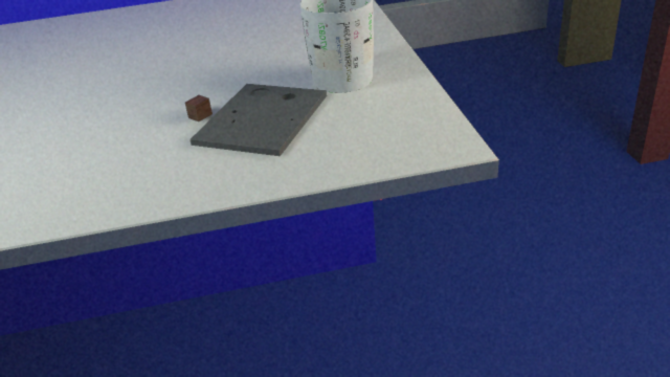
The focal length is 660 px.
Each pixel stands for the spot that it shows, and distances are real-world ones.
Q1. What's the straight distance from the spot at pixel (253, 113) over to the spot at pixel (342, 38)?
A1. 17.0 cm

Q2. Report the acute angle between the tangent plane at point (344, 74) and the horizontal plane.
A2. 85 deg

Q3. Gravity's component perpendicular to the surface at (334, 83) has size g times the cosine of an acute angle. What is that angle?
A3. 85 deg

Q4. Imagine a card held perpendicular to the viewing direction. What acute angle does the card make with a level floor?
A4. 56 deg

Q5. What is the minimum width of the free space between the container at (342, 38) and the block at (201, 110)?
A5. 16.5 cm

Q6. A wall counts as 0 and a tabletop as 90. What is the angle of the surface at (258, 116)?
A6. 90 deg

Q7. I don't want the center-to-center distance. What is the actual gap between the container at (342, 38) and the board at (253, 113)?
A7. 1.1 cm

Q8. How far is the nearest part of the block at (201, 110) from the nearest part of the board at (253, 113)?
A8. 1.5 cm

